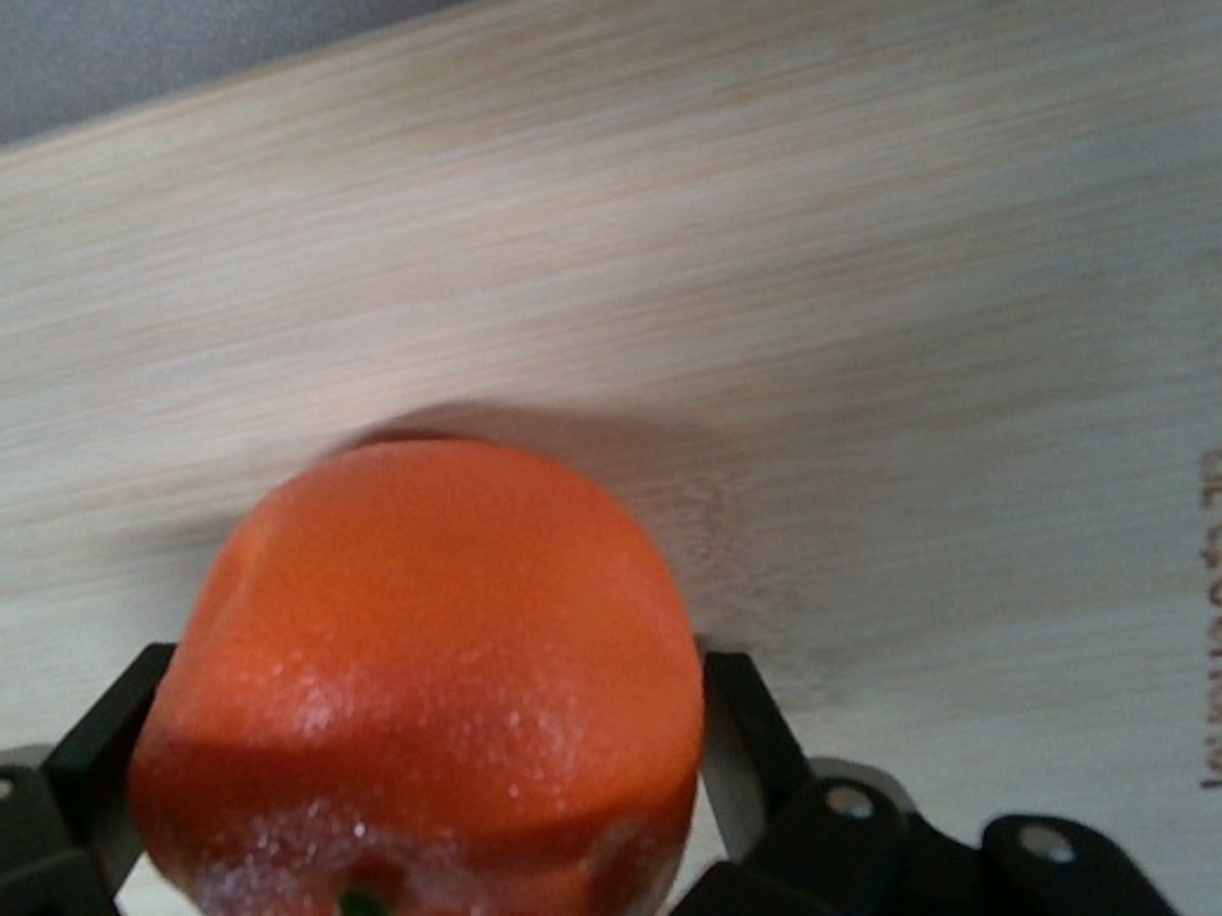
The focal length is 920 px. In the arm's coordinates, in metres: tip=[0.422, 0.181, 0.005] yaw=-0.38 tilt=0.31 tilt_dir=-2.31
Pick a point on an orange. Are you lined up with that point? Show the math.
Orange: at (432, 660)
Where the gripper would land: (449, 706)
Gap right in the picture ≈ 0.007 m
Gap up in the picture ≈ 0.047 m
Picture right, in the arm's axes = (cos(yaw), sin(yaw)) = (cos(-0.38), sin(-0.38)) = (0.929, -0.371)
Picture up, in the arm's axes = (-sin(yaw), cos(yaw)) = (0.371, 0.929)
Move = gap right × picture right + gap up × picture up = 0.007 × (0.929, -0.371) + 0.047 × (0.371, 0.929) = (0.024, 0.041) m
Goal = tip + move = (0.422, 0.181) + (0.024, 0.041) = (0.446, 0.222) m
Distance to move = √(0.024² + 0.041²) = 0.048 m
Lined up (within 0.02 m)? 0.048 ≥ 0.02, so no
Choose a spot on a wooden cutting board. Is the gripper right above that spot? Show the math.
Wooden cutting board: at (806, 257)
Where the gripper would land: (449, 706)
Gap right in the picture ≈ 0.053 m
Gap up in the picture ≈ 0.085 m
Picture right, in the arm's axes = (cos(yaw), sin(yaw)) = (cos(-0.38), sin(-0.38)) = (0.929, -0.371)
Picture up, in the arm's axes = (-sin(yaw), cos(yaw)) = (0.371, 0.929)
Move = gap right × picture right + gap up × picture up = 0.053 × (0.929, -0.371) + 0.085 × (0.371, 0.929) = (0.081, 0.059) m
Goal = tip + move = (0.422, 0.181) + (0.081, 0.059) = (0.503, 0.240) m
Distance to move = √(0.081² + 0.059²) = 0.100 m
Lined up (within 0.02 m)? 0.100 ≥ 0.02, so no
